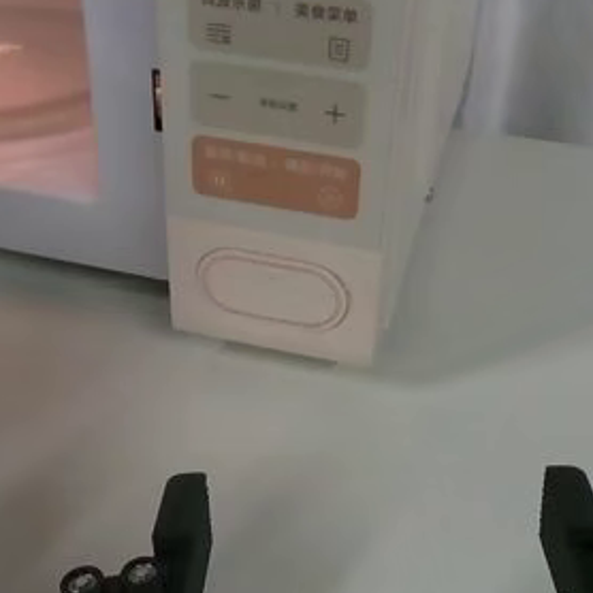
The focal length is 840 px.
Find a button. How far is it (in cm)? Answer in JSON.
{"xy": [263, 286], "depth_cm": 30.7}
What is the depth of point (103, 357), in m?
0.33
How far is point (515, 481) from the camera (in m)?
0.29
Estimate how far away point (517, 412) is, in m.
0.32
